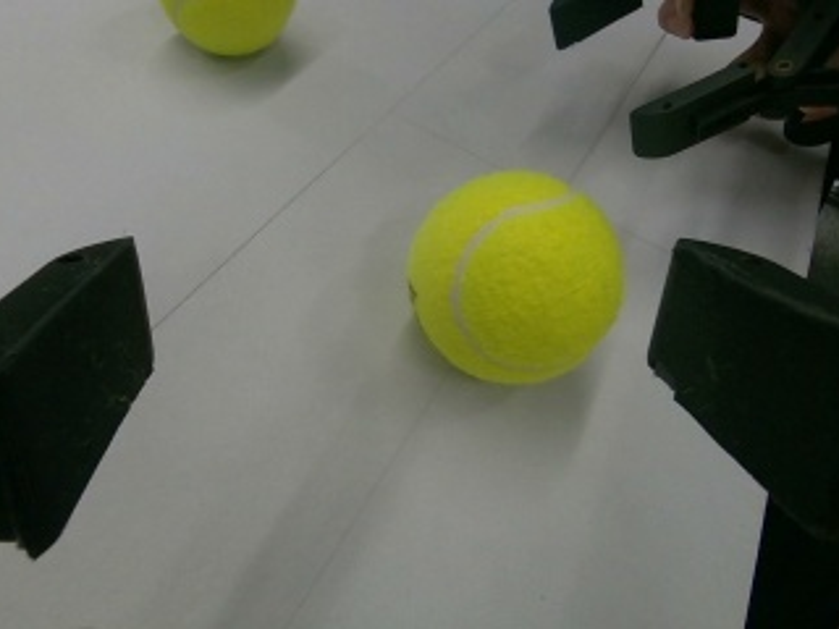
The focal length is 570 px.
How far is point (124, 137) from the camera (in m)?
0.247
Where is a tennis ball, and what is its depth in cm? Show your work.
Position in the image: (517, 258)
Edge pixels: (411, 295), (621, 260)
Apparent size = √((621 − 411)² + (295 − 260)²) = 213 px
Actual size ≈ 6.2 cm
Depth = focal length × actual size / apparent size = 570 × 6.2 / 213 = 16.6 cm
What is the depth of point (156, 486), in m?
0.165
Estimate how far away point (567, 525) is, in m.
0.174
